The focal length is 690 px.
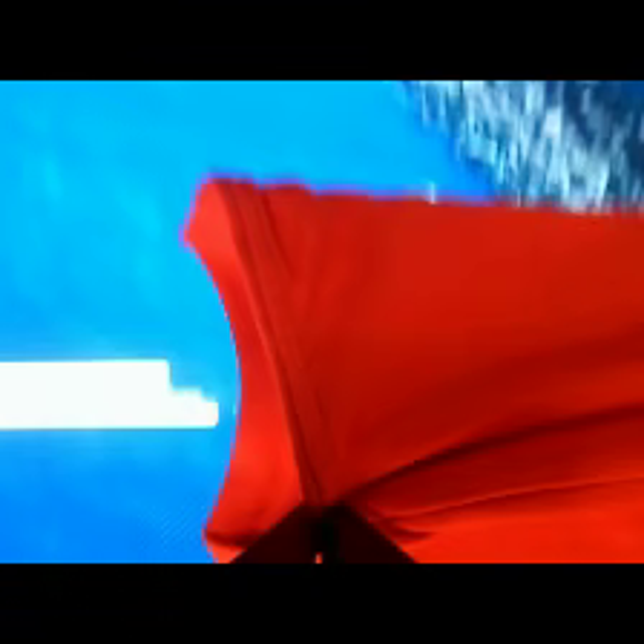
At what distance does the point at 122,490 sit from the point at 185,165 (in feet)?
0.446

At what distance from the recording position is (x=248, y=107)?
250 mm

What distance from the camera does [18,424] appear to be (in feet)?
0.917

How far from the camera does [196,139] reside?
0.252m

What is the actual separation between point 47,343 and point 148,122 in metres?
0.094

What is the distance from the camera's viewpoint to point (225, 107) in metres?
0.250

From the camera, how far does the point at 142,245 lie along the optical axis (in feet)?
0.854

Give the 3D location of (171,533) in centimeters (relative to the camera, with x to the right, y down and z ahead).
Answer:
(-5.5, 8.5, 29.5)

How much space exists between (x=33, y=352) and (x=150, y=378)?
0.047m

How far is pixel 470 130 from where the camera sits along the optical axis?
0.835 feet

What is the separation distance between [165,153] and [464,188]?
11.2 cm

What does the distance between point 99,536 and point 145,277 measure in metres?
0.115

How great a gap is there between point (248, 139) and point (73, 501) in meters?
0.165

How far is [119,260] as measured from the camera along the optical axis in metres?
0.262

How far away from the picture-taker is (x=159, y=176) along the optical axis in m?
0.254

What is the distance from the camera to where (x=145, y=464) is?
11.26 inches

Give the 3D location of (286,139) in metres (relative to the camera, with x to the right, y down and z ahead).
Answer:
(-0.005, -0.071, 0.253)

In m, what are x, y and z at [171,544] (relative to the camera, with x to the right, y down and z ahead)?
(-0.055, 0.091, 0.296)
